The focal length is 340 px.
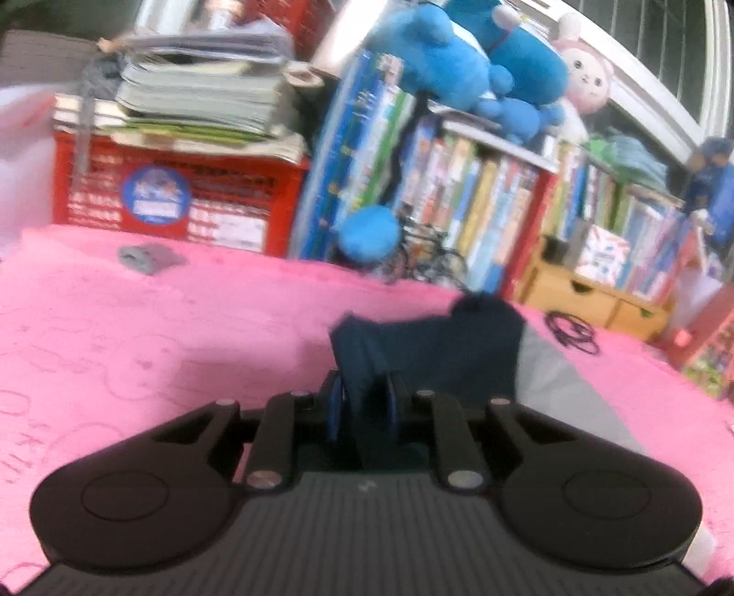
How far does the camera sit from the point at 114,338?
8.35 inches

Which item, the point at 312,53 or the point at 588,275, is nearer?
the point at 312,53

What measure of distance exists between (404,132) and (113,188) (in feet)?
1.25

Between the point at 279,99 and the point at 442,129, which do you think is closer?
the point at 279,99

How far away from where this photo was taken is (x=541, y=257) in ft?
1.63

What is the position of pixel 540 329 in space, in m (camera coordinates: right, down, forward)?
(0.261, 0.047, 0.468)

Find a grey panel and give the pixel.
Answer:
(564, 381)

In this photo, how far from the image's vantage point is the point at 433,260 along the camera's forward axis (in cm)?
47.8

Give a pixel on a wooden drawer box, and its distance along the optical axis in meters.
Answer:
(592, 298), 0.522 meters

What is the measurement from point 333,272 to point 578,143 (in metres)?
0.49

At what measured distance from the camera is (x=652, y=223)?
1.610 feet

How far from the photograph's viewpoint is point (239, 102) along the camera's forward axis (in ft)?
0.91

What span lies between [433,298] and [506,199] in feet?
0.64

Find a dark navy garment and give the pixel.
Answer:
[441,349]

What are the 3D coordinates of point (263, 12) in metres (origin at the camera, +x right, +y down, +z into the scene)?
(-0.121, -0.337, 0.286)

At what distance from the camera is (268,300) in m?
0.33

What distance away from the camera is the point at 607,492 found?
0.154ft

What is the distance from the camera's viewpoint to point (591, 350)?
460 millimetres

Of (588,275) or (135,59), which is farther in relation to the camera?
(588,275)

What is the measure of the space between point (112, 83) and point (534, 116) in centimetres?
57.6

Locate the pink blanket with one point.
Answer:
[138, 349]

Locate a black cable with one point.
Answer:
(574,333)

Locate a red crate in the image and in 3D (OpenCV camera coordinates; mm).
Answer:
(184,202), at (-219, -115, 361)
